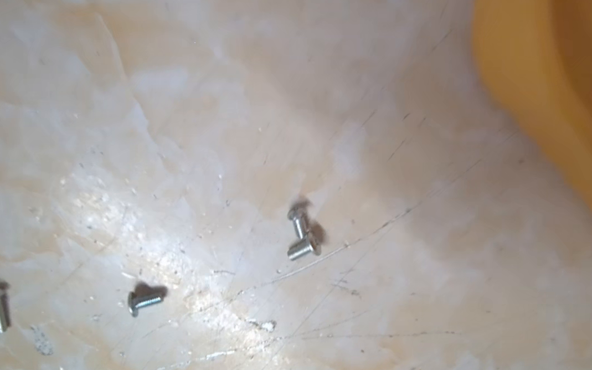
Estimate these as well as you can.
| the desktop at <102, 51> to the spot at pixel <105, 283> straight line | 0.103 m |
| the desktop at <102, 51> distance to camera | 0.164 m |
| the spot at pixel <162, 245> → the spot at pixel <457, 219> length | 0.144 m |
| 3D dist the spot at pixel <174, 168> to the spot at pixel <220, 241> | 0.039 m |
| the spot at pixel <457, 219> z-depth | 0.180 m |
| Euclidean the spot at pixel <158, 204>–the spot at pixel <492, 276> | 0.168 m |
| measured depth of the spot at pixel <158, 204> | 0.177 m |
